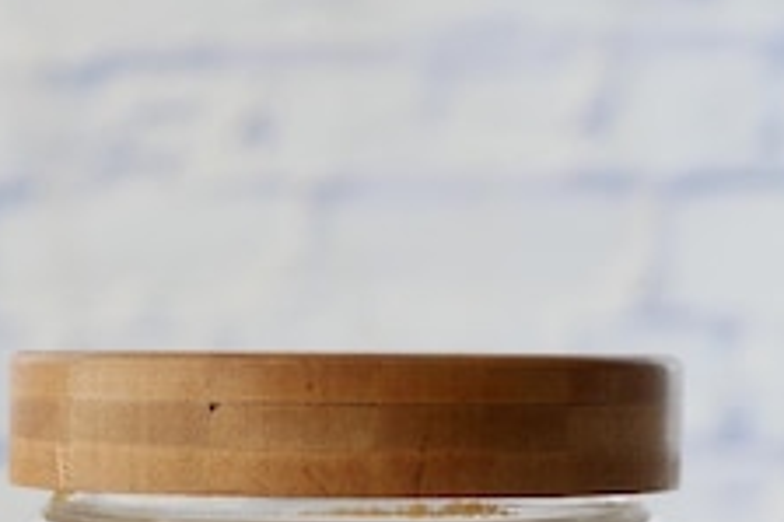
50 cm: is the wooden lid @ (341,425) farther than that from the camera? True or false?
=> True
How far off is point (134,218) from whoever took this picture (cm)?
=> 114.0 cm
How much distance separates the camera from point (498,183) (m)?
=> 1.141 m
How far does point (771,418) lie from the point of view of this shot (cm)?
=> 115.6 cm
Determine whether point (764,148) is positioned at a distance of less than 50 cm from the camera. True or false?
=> False
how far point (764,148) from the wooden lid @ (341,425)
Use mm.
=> 531 mm
